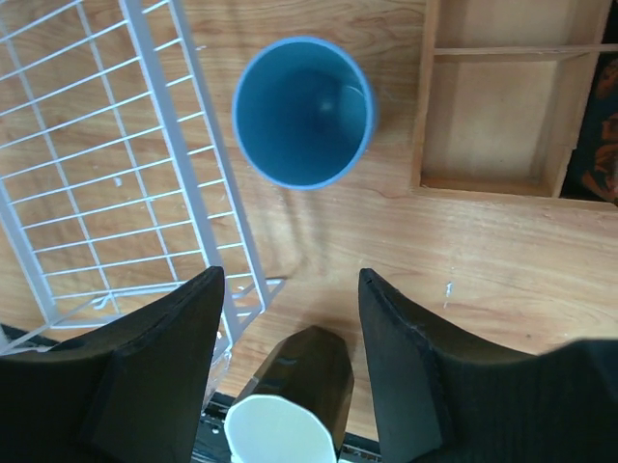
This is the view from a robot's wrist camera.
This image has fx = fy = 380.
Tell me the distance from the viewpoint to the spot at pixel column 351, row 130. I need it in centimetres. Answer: 29.5 cm
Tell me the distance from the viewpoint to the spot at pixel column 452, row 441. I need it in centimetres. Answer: 6.2 cm
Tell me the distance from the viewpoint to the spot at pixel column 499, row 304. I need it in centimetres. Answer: 29.9 cm
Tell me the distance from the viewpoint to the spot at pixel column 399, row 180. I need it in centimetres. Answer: 29.6 cm
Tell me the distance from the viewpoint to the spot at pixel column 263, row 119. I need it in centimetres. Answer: 23.4 cm
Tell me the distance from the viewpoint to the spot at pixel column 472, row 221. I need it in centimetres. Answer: 28.8 cm
